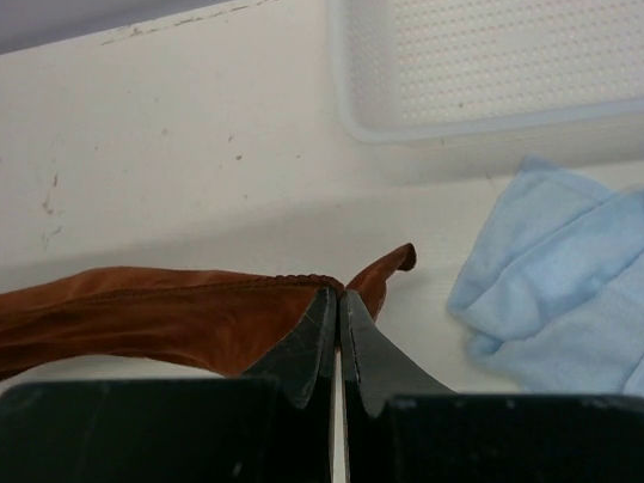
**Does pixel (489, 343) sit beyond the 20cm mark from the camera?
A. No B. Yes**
B

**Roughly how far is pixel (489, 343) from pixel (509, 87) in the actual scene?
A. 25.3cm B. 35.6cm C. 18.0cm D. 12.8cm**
A

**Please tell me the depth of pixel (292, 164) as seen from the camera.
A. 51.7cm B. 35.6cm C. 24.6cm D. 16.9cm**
A

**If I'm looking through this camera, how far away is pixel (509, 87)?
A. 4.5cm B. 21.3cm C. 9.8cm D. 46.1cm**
D

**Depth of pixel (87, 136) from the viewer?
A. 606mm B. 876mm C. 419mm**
A

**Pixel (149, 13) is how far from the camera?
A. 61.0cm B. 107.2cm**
A

